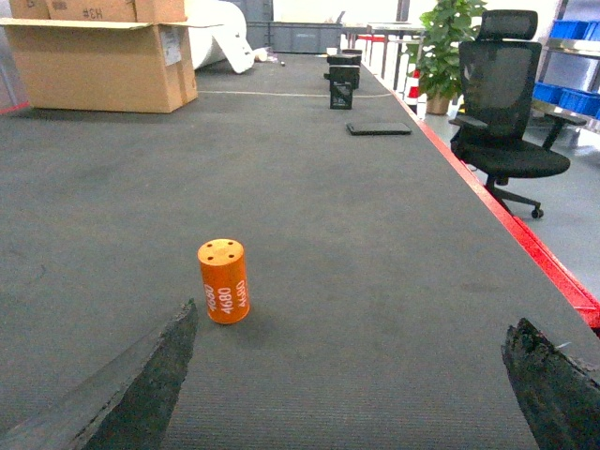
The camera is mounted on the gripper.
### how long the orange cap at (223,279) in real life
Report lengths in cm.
9.0 centimetres

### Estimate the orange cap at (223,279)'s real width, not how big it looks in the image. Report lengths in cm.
4.3 centimetres

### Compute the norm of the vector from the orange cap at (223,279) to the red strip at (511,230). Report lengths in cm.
46.2 centimetres

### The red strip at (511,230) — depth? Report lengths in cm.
58.7 centimetres

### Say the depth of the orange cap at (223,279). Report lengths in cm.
36.3 centimetres

